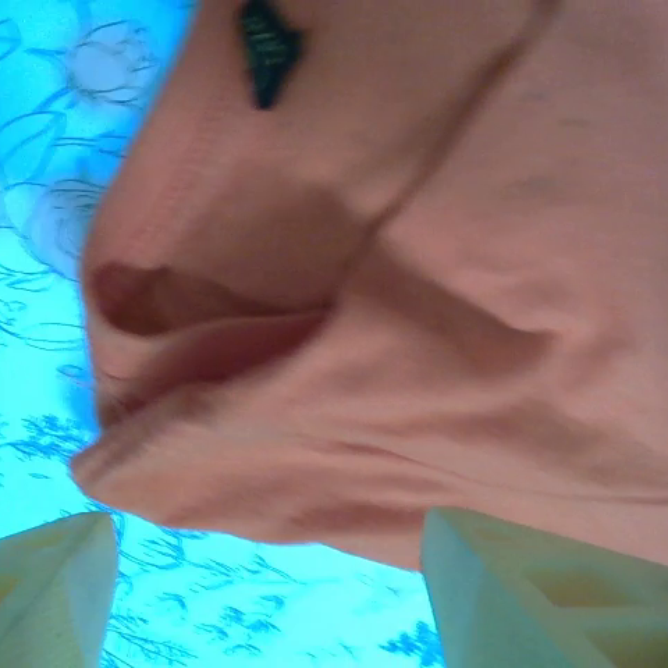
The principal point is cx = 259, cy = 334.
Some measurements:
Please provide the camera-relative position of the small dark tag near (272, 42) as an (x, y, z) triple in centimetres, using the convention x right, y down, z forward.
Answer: (0.3, -6.3, 11.7)
